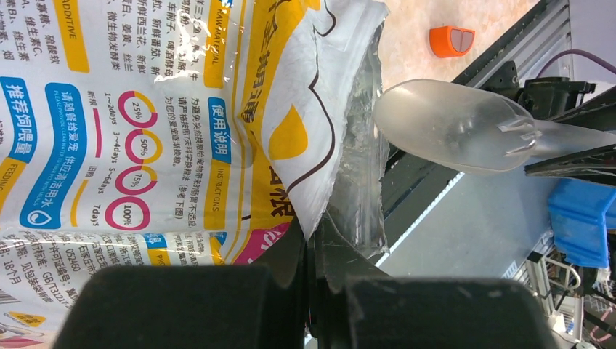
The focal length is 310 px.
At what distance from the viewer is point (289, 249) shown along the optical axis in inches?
3.74

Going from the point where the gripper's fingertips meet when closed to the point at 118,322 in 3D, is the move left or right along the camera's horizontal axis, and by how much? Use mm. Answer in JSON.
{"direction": "left", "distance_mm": 19}

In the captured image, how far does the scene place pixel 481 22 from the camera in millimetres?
517

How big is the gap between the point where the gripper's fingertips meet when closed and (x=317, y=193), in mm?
37

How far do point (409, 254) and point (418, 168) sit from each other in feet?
0.497

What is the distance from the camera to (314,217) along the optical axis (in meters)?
0.116

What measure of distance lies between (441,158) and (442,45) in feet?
1.030

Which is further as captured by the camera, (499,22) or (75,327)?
(499,22)

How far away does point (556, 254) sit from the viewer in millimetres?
857

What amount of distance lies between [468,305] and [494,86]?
62.5 cm

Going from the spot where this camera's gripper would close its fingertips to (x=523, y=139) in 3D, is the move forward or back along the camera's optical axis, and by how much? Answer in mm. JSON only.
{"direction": "forward", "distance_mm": 64}

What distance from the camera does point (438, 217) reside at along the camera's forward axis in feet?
1.841

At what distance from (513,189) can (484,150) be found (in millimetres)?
572

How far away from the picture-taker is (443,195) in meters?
0.553

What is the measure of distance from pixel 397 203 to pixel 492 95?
0.970ft

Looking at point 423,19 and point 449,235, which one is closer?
point 423,19

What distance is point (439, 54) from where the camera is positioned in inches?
18.60

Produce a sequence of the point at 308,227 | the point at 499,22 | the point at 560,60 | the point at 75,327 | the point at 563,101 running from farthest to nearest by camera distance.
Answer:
the point at 560,60
the point at 499,22
the point at 563,101
the point at 308,227
the point at 75,327

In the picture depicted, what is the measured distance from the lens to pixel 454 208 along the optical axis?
0.579m

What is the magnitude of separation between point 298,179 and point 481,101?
0.163 meters

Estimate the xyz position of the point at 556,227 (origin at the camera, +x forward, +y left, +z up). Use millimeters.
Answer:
(795, -622, -137)

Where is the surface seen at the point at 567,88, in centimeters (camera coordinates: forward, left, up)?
(42.1, -34.6, 11.7)

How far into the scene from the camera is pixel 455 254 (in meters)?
0.613

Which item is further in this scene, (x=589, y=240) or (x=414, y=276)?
(x=589, y=240)

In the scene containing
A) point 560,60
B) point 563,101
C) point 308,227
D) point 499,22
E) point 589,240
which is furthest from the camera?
point 589,240

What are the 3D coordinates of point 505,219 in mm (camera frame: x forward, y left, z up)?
(686, -423, -100)

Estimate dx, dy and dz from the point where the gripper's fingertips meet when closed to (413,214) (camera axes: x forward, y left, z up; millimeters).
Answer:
(373, -167, -48)
